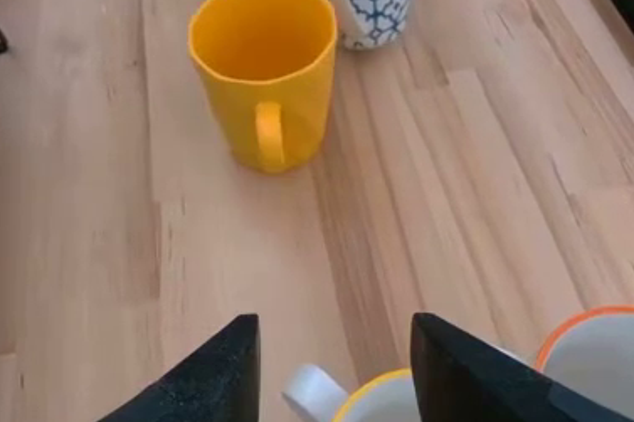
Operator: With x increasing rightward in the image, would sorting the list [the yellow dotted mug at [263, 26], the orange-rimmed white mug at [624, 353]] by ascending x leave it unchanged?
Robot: yes
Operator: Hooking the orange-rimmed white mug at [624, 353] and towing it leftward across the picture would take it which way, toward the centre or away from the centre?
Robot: toward the centre
